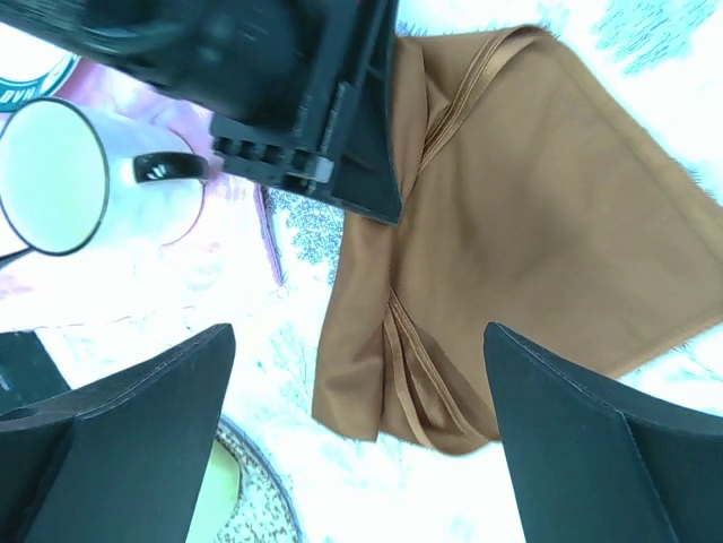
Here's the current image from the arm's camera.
[request] Am I to the right of the cloth at x=550, y=223, meaning I should slide left? Return JSON.
[reply] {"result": false}
[request] In gripper-forward terms, how far away is the cloth at x=550, y=223 from the tips in metres? Return JSON.
[reply] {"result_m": 0.099}
